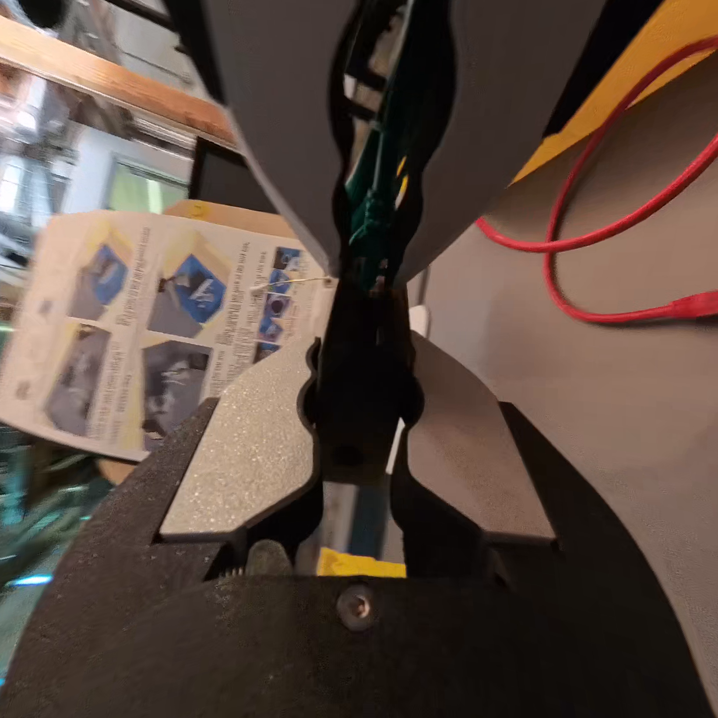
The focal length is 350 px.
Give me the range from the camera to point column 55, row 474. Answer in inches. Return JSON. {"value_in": 194.9}
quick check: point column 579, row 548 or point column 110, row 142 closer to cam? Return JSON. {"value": "point column 579, row 548"}
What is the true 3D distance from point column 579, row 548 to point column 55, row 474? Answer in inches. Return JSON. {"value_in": 262.2}
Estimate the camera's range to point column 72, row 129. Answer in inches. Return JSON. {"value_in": 133.1}
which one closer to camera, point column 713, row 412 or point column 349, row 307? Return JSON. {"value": "point column 349, row 307"}
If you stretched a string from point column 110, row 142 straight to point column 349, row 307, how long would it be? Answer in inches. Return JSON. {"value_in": 185.4}
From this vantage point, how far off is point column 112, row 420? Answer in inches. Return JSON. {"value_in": 15.8}
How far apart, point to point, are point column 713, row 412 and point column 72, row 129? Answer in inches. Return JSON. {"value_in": 190.2}
